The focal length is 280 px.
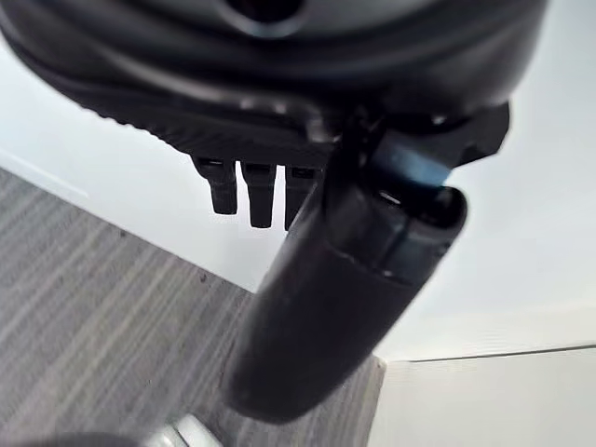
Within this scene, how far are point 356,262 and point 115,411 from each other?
69.1 centimetres

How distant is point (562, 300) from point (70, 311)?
32.83 inches

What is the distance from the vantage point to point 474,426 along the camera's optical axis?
431 mm

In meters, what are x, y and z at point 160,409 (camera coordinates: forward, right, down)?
(0.552, -0.293, 0.341)

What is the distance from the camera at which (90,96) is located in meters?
0.057

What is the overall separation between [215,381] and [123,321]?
0.227m

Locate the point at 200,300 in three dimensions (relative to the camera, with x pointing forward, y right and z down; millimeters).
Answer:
(645, -251, 151)

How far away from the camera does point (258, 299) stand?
0.242ft

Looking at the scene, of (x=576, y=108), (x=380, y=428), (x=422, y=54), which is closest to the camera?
(x=422, y=54)

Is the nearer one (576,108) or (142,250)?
(576,108)

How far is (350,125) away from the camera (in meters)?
0.058

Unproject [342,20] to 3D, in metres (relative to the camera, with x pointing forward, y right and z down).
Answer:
(0.046, 0.005, -0.035)

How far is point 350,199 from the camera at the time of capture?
53mm

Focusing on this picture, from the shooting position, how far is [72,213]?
0.628 meters

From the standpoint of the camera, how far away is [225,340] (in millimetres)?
631

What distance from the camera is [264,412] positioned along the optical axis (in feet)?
0.281

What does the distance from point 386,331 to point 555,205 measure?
0.295 m

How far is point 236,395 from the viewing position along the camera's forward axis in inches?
3.46

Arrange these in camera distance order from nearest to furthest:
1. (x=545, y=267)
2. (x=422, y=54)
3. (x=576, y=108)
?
(x=422, y=54), (x=576, y=108), (x=545, y=267)

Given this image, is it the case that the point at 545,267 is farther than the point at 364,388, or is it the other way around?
the point at 364,388

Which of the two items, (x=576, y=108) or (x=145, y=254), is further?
(x=145, y=254)

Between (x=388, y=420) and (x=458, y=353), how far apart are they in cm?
22.5
